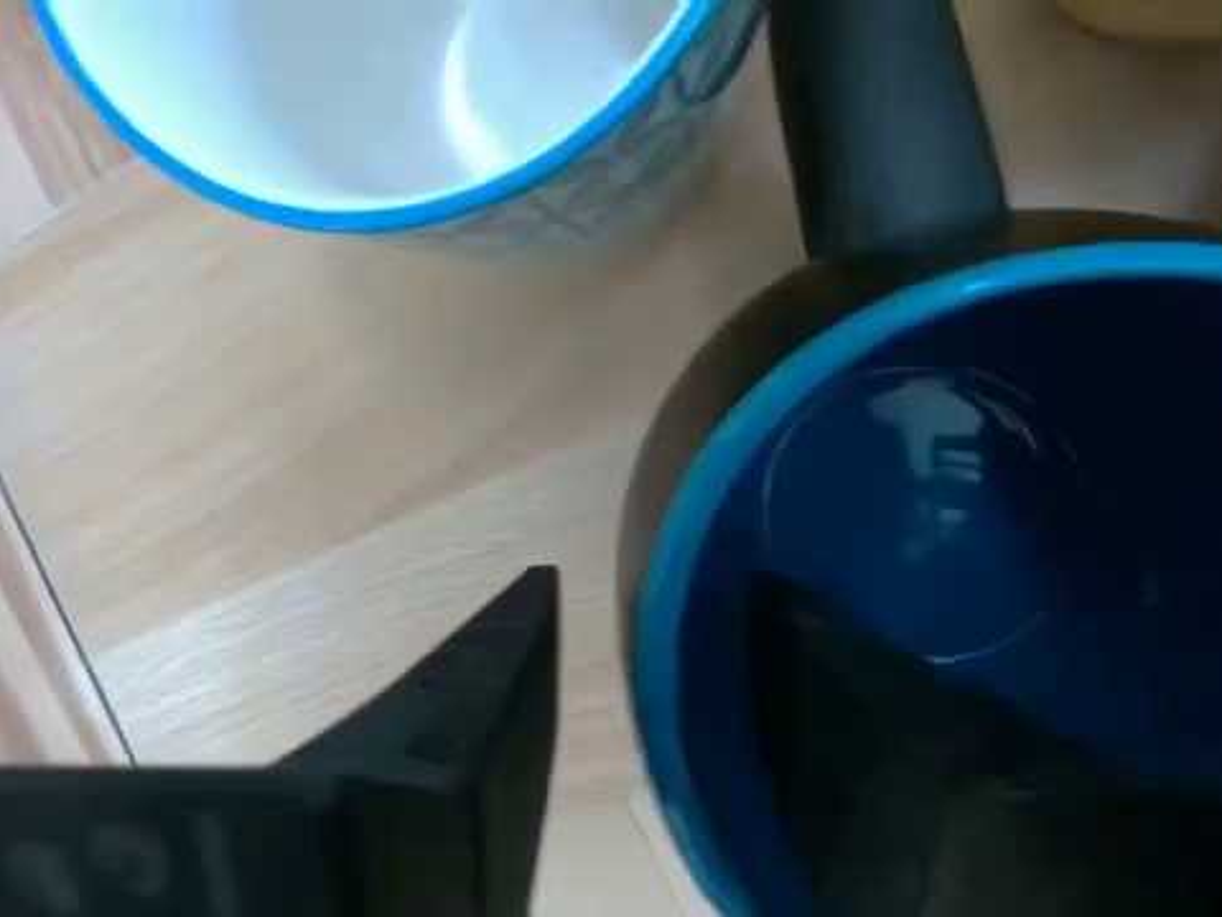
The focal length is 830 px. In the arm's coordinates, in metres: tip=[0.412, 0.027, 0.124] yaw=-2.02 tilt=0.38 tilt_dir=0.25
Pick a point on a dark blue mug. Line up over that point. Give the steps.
Dark blue mug: pixel (976, 513)
Where the gripper would land: (666, 605)
Gap right in the picture ≈ 0.046 m
Gap up in the picture ≈ 0.009 m
Picture right, in the arm's axes = (cos(yaw), sin(yaw)) = (cos(-2.02), sin(-2.02)) = (-0.434, -0.901)
Picture up, in the arm's axes = (-sin(yaw), cos(yaw)) = (0.901, -0.434)
Move = gap right × picture right + gap up × picture up = 0.046 × (-0.434, -0.901) + 0.009 × (0.901, -0.434) = (-0.012, -0.045) m
New position = tip + move = (0.412, 0.027) + (-0.012, -0.045) = (0.400, -0.018) m
Length of the move = √((-0.012)² + (-0.045)²) = 0.047 m
Lined up already (within 0.02 m)? 0.047 ≥ 0.02, so no
